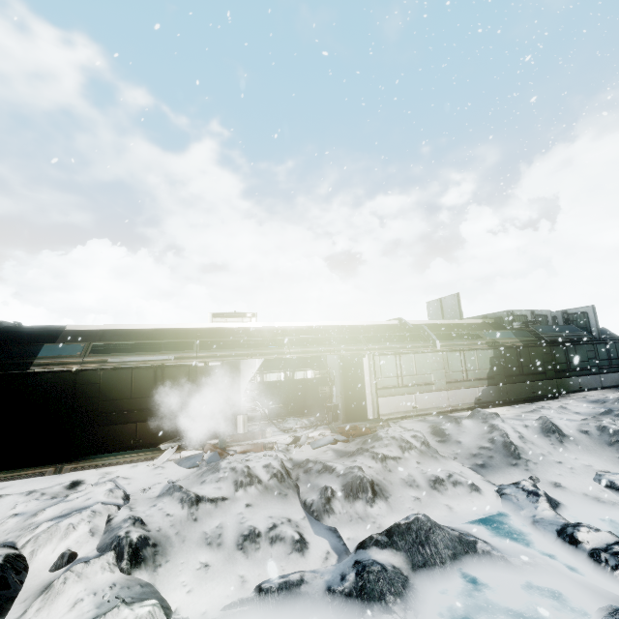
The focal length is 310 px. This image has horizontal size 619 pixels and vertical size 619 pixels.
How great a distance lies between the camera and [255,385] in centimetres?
1969

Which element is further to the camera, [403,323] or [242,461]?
[403,323]

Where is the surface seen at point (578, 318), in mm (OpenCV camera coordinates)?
(17216, 587, 19781)

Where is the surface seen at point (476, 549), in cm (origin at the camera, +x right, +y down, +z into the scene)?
(307, 443, 570)

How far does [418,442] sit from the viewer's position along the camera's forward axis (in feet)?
31.7

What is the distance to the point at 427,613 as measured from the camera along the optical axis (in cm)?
462

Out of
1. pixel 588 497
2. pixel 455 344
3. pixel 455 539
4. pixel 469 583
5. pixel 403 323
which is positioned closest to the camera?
pixel 469 583

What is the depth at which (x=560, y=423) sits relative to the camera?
1117cm

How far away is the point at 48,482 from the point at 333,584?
25.8 ft

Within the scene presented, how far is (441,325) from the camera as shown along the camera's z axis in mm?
18094

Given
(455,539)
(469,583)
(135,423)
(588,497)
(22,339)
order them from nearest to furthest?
(469,583) → (455,539) → (588,497) → (135,423) → (22,339)

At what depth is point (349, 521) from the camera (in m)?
6.71

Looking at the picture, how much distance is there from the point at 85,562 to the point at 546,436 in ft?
41.5

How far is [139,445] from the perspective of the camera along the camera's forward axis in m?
10.1

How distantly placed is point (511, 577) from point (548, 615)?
2.09 ft

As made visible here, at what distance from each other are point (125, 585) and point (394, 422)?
34.2 ft

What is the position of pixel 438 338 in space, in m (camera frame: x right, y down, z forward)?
(8.98, 1.98, 21.52)

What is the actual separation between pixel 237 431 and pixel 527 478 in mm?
8998

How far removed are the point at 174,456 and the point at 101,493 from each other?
281cm

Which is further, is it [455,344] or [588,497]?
[455,344]

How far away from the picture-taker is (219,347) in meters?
17.7

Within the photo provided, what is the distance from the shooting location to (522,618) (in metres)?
4.61

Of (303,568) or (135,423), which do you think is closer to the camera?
(303,568)
